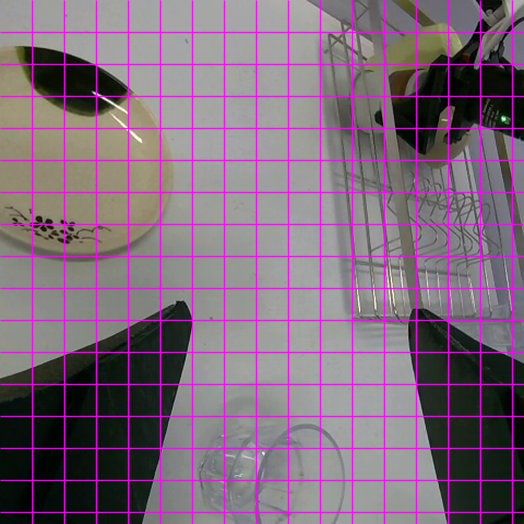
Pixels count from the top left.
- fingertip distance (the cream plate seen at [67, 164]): 26 cm.
